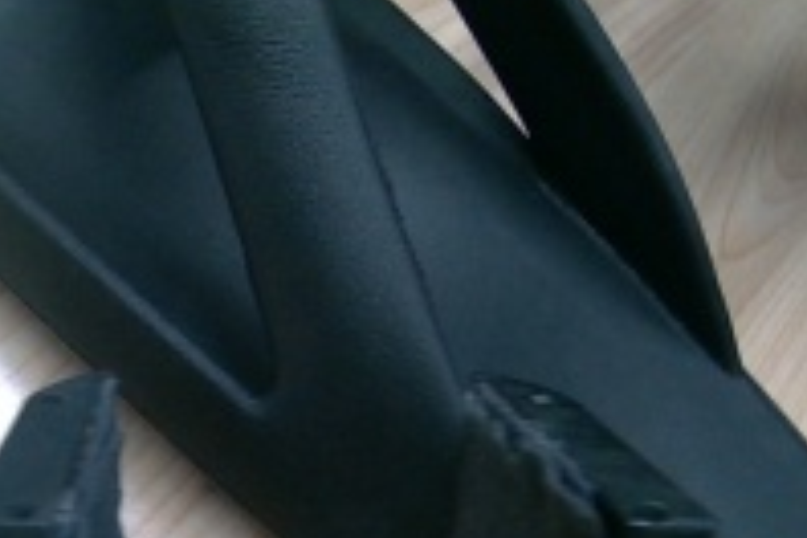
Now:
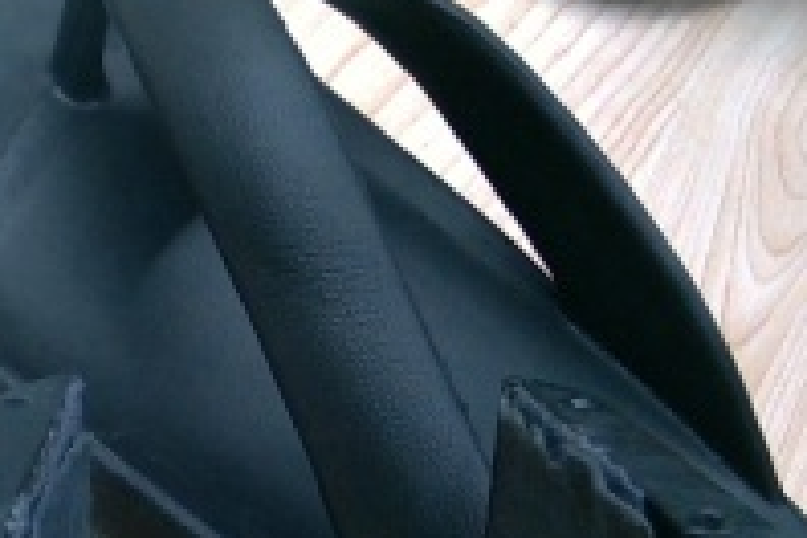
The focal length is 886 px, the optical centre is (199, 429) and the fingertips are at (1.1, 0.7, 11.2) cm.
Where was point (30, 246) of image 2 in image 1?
[12, 48]
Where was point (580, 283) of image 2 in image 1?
[554, 139]
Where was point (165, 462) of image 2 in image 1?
[113, 243]
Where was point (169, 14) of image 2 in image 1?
out of view
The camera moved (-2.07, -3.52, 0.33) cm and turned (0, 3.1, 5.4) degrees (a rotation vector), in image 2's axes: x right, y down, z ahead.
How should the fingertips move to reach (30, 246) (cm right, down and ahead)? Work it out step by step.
Match in image 1: (12, 48)
Lens distortion: small
Without the rotation = (12, 48) rotated by (0, -3.1, -5.4) degrees = (-74, 64)
Shift in y = 64 - 246 = -182 px
Pixels from centre = 64 - 429 = -365 px
Depth = (focal length · move down - pixels from centre · move ahead) / shift = (886 · (-3.52) - (-365) · 0.33) / (-182) = (-3118.72 - (-120.45)) / (-182) = -2998.27 / (-182) = 16.5 cm
Right of the camera = (x - centre x) · depth / focal length = (30 - 199) · 16.5 / 886 = -3.1 cm
Down from the camera = (y - centre y) · depth / focal length = (246 - 429) · 16.5 / 886 = -3.4 cm
Offset = (right, down, depth) - fingertips = (-3.1, -3.4, 16.5) - (1.1, 0.7, 11.2) = (-4.2, -4.1, 5.3) cm
Between the fingers? no
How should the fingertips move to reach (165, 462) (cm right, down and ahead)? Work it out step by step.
Match in image 1: (113, 243)
Lens distortion: small
Without the rotation = (113, 243) rotated by (0, -3.1, -5.4) degrees = (47, 253)
Shift in y = 253 - 462 = -209 px
Pixels from centre = 253 - 429 = -176 px
Depth = (focal length · move down - pixels from centre · move ahead) / shift = (886 · (-3.52) - (-176) · 0.33) / (-209) = (-3118.72 - (-58.08)) / (-209) = -3060.64 / (-209) = 14.6 cm
Right of the camera = (x - centre x) · depth / focal length = (165 - 199) · 14.6 / 886 = -0.6 cm
Down from the camera = (y - centre y) · depth / focal length = (462 - 429) · 14.6 / 886 = 0.5 cm
Offset = (right, down, depth) - fingertips = (-0.6, 0.5, 14.6) - (1.1, 0.7, 11.2) = (-1.7, -0.2, 3.4) cm
Between the fingers? no
